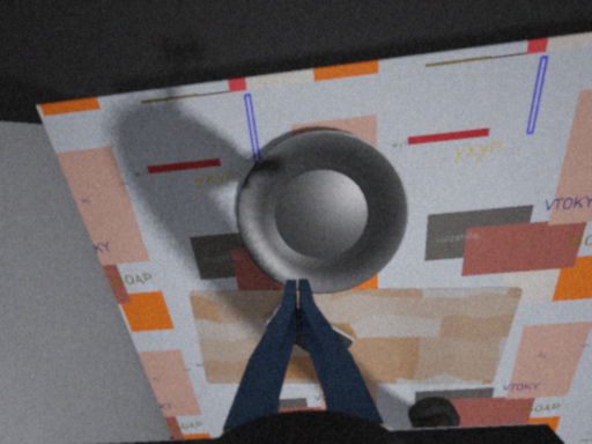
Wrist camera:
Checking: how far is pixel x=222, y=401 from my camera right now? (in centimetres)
Roughly 47.0 centimetres.
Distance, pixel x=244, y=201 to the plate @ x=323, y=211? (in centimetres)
Roughly 11.1 centimetres.
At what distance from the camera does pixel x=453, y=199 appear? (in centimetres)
Roughly 33.1 centimetres.
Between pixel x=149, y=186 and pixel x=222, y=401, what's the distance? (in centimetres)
Roughly 43.6 centimetres.
